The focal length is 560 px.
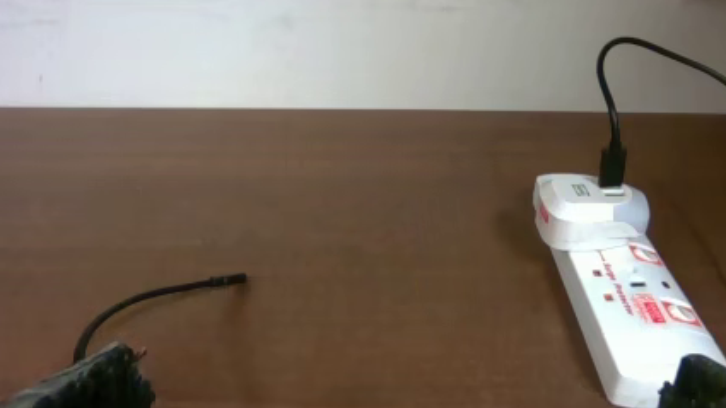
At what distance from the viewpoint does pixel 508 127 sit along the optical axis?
58.0 cm

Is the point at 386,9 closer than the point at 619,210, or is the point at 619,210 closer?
the point at 619,210

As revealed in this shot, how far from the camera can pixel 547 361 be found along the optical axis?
31.4 cm

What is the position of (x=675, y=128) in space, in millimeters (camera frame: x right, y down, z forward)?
(342, -82, 574)

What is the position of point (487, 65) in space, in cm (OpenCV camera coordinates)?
(13.7, -15.2, 59.1)

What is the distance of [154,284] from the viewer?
0.381 m

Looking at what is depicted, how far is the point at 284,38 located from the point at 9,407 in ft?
1.792

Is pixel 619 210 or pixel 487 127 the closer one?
pixel 619 210

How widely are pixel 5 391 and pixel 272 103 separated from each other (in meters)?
0.387

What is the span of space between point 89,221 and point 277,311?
7.48 inches

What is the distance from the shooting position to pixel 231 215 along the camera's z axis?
0.446 m

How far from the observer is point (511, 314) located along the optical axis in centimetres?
34.5

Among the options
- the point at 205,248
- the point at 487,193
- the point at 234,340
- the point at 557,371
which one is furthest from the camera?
the point at 487,193

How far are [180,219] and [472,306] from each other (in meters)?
0.237

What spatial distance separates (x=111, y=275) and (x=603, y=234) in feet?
1.072

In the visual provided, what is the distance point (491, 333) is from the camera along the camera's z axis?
333mm

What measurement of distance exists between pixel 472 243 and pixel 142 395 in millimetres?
332

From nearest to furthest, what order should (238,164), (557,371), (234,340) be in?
(557,371)
(234,340)
(238,164)

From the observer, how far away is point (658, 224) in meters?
0.424

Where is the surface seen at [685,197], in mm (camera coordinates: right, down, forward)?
(281, -6, 458)

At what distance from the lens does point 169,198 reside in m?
0.471

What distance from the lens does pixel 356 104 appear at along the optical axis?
62.2cm

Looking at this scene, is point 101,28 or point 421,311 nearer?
point 421,311
